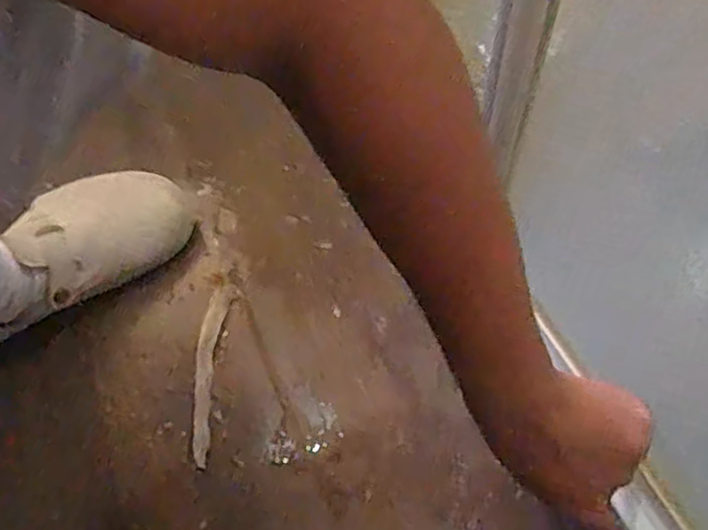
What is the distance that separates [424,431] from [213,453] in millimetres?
150

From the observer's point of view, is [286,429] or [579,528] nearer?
[579,528]

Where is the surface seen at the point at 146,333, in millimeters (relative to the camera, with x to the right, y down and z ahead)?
(-161, 53, 524)

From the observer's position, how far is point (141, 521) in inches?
18.03

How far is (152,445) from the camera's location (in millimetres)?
484

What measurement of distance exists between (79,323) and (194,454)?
143 mm

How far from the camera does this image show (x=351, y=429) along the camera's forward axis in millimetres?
484

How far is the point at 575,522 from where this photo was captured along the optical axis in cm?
43.7

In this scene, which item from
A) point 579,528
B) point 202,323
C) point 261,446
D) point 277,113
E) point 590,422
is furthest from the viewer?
point 277,113

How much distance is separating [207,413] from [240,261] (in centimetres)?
12.9

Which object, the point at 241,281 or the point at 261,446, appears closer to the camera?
the point at 261,446

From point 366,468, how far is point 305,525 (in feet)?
0.18

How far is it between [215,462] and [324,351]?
0.11 meters

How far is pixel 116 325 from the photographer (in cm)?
52.5

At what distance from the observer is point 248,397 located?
1.644 feet

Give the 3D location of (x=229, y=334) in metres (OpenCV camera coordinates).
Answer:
(-0.098, 0.055, 0.527)

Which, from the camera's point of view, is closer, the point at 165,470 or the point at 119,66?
the point at 165,470

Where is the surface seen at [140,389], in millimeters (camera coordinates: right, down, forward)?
(-160, 93, 504)

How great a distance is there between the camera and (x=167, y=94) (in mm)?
587

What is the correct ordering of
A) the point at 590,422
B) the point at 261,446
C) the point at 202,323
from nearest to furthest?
the point at 590,422, the point at 261,446, the point at 202,323

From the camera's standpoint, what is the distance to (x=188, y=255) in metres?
0.55

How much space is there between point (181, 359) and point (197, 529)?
0.13m

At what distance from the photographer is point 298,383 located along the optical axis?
50.7cm
